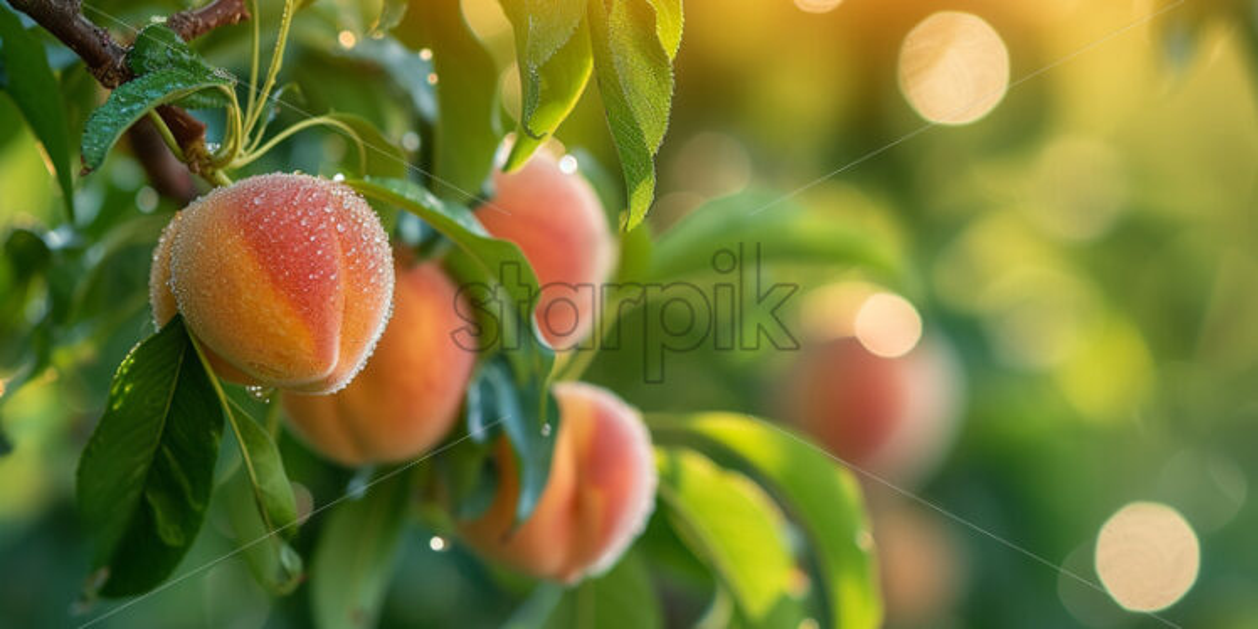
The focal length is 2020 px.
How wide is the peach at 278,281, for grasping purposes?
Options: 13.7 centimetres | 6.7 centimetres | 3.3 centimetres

6.7 centimetres

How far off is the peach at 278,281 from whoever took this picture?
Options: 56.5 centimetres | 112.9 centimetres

56.5 centimetres

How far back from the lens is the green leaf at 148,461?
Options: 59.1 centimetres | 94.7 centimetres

59.1 centimetres

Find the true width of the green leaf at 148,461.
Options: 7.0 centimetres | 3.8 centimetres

3.8 centimetres

